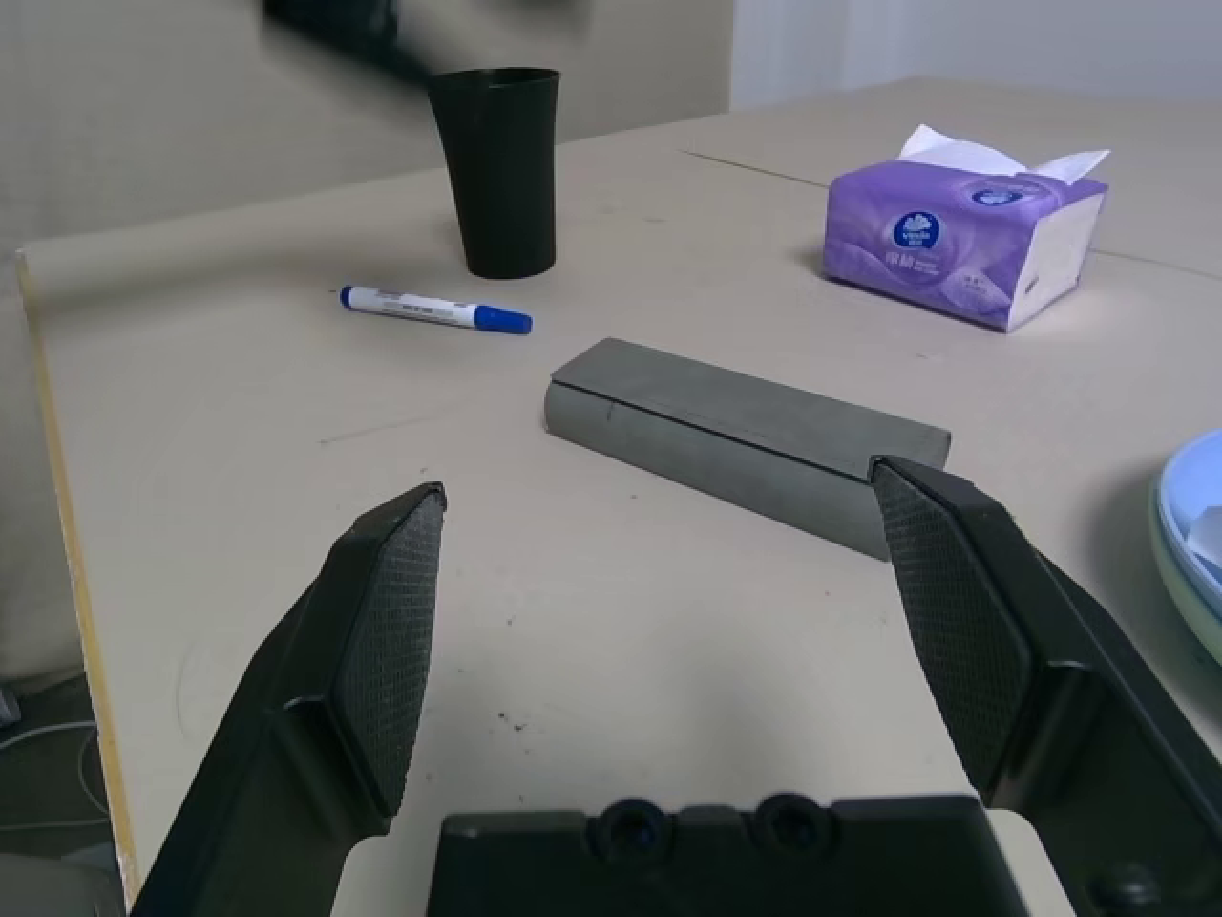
Which one's further back, the white tissue at x=930, y=148 or the purple tissue box?
A) the purple tissue box
B) the white tissue
B)
What would you say the width of the black cup is?
A) 66 mm
B) 110 mm
C) 39 mm
D) 185 mm
A)
Tell me the actual length of the black cup.
A) 205 mm
B) 134 mm
C) 57 mm
D) 88 mm
B)
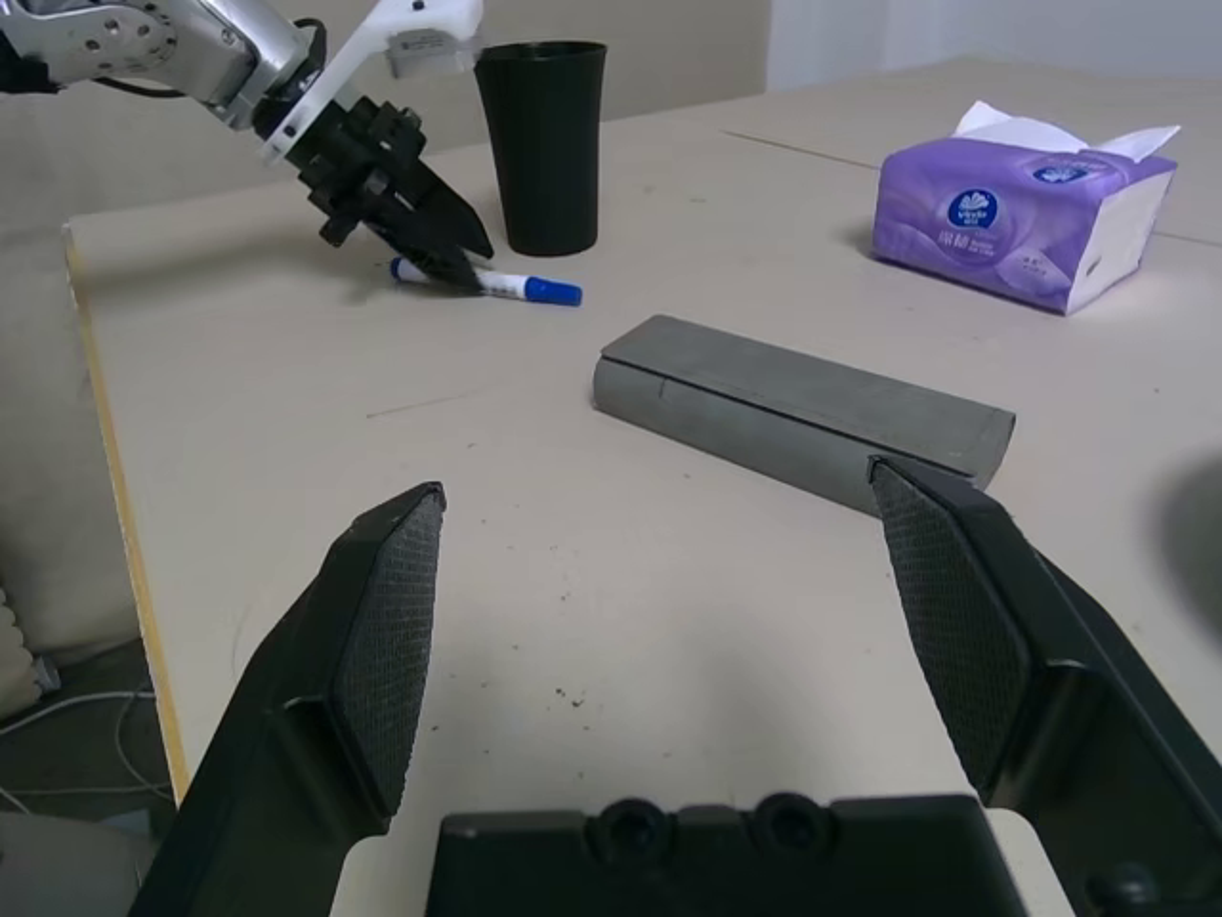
Which one's further back, the black cup or the purple tissue box?
A) the black cup
B) the purple tissue box
A)
